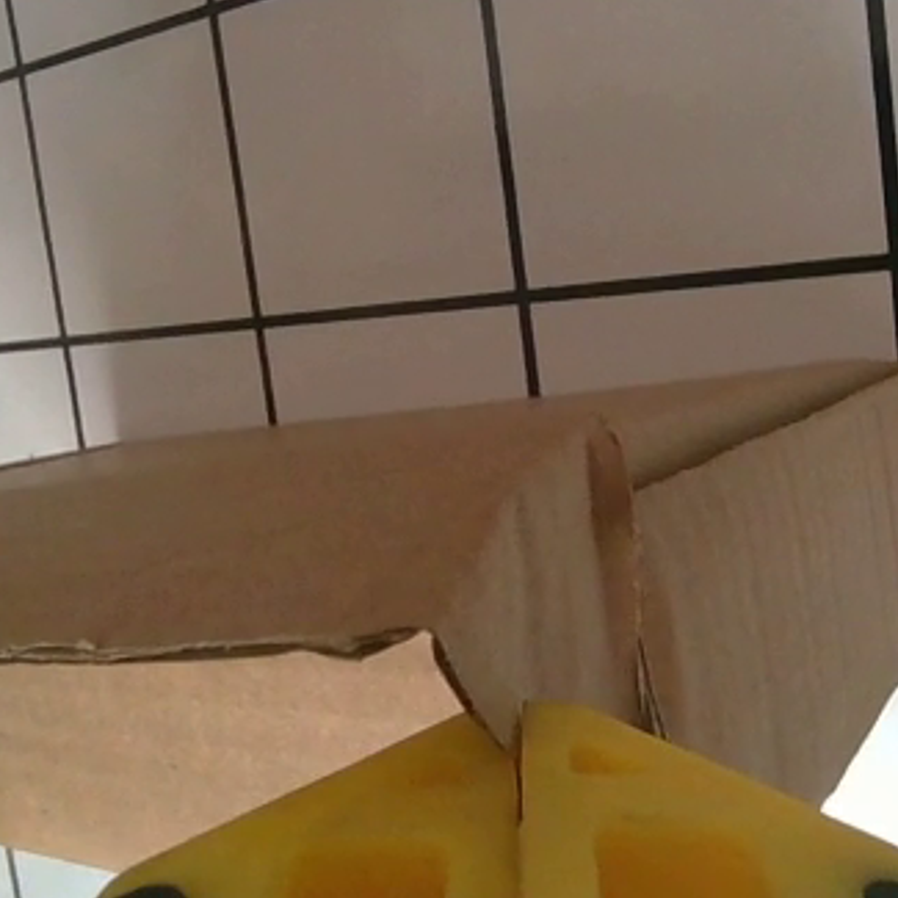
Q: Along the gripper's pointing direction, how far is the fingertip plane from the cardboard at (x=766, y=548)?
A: Looks like 55 mm.
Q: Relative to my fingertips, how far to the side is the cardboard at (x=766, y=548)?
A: 35 mm right.
